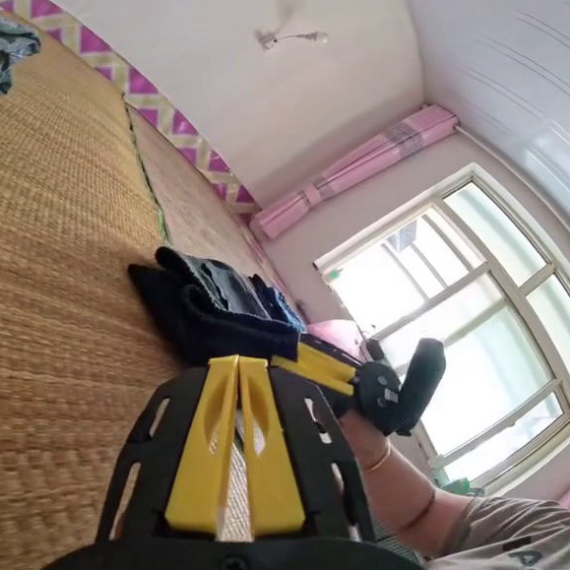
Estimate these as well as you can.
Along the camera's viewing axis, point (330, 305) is 2.75 m out.
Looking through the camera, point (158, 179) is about 1.05 m away.
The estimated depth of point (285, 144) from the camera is 2.93 m.
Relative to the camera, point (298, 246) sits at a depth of 3.11 m.
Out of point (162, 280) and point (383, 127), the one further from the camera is point (383, 127).
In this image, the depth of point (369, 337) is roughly 2.69 m.
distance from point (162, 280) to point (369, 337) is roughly 2.53 m
